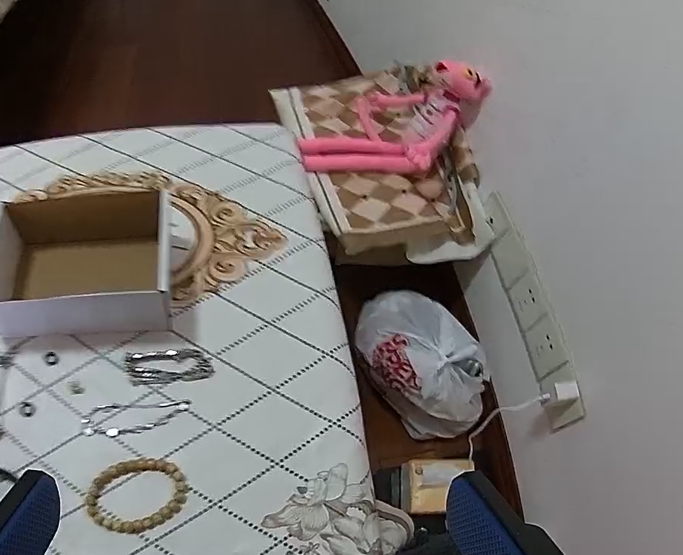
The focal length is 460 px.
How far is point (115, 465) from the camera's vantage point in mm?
330

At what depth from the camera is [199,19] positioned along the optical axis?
1.662 m

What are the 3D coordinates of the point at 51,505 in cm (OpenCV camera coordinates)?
(-6.7, 5.3, 8.4)

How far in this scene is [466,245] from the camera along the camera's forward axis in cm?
90.1

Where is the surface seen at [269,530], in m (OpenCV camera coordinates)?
(-0.053, 0.206, 0.338)

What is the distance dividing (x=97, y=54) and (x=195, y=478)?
1.645m

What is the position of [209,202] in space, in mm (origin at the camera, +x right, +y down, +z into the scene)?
(-148, -88, 515)

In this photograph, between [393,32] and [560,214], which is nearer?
[560,214]

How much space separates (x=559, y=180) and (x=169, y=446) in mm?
683

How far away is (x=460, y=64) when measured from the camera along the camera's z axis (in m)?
0.829

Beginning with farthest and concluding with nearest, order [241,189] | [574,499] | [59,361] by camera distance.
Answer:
[574,499] > [241,189] > [59,361]

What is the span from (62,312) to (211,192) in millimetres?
232

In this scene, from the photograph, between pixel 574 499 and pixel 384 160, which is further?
pixel 384 160

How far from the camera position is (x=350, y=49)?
4.999ft

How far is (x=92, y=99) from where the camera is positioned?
1253mm

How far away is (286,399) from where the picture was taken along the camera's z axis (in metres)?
0.407

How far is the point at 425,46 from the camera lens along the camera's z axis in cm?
103.7

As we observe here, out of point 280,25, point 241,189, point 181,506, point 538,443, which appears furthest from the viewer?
point 280,25

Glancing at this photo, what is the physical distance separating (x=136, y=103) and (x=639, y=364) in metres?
1.419

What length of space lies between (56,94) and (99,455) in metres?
1.388

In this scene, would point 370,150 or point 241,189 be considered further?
point 370,150

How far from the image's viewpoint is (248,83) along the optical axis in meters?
1.430

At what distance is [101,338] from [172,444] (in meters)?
0.127
